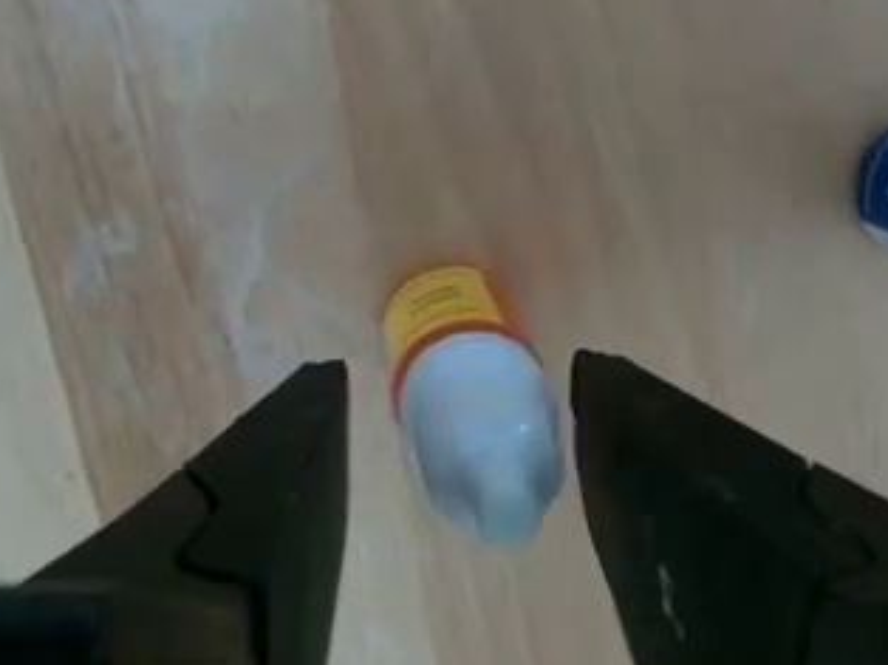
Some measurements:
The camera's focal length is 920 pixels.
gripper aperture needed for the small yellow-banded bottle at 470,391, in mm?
16
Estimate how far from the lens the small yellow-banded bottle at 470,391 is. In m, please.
0.094
